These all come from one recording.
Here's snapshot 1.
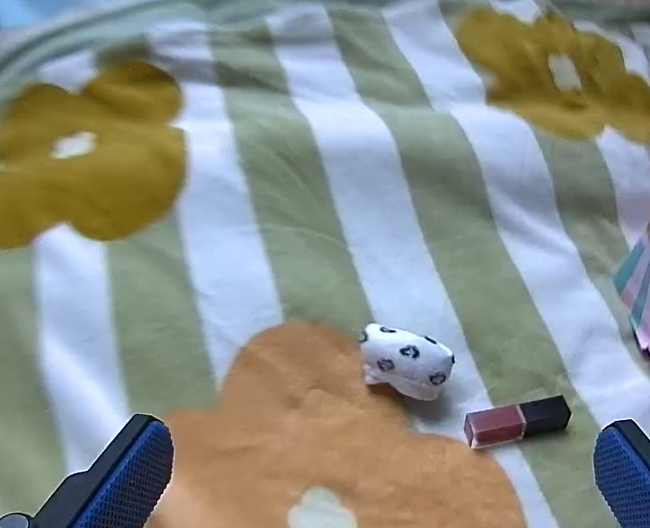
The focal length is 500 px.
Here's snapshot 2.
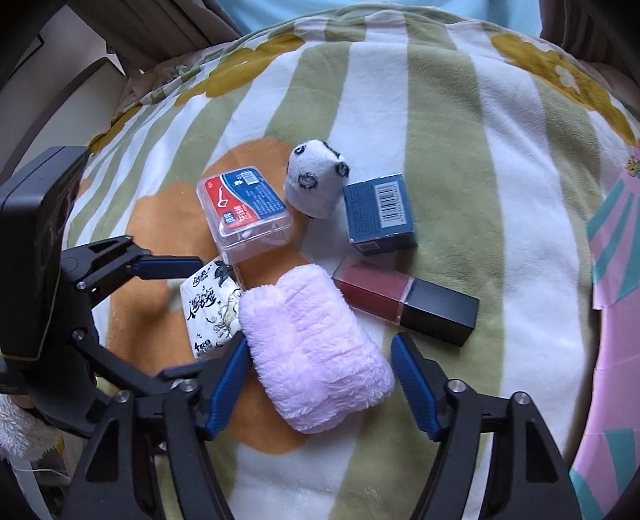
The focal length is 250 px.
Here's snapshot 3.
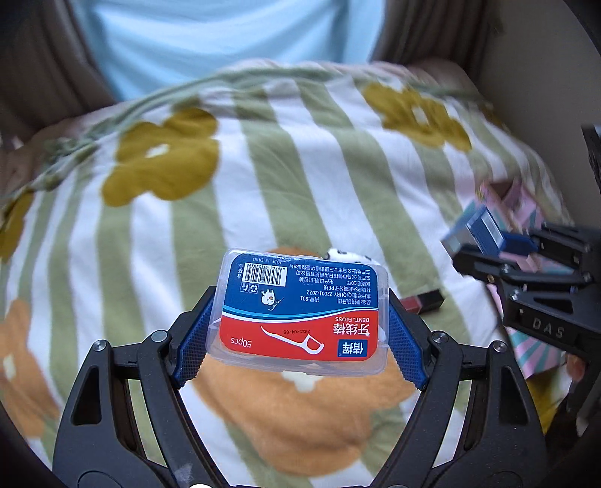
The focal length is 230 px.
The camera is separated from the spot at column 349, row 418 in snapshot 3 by 19.3 centimetres.
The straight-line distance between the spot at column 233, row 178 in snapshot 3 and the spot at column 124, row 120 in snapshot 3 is 40.6 centimetres.
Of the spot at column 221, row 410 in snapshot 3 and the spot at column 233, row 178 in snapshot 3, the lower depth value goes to the spot at column 221, row 410 in snapshot 3.
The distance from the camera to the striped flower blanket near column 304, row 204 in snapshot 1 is 44.1 centimetres.
